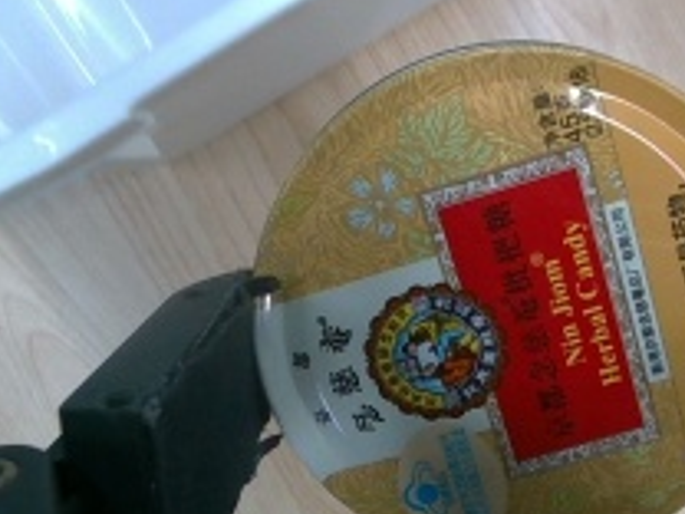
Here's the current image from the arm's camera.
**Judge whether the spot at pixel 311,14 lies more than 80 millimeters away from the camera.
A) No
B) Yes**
B

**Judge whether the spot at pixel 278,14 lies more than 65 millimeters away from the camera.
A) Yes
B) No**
A

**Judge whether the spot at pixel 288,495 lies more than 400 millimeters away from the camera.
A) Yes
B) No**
B

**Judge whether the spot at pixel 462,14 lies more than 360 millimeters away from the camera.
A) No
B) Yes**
A

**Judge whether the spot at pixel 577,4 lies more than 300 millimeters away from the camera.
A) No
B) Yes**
A

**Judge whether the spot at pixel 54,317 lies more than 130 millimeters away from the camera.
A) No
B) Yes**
B

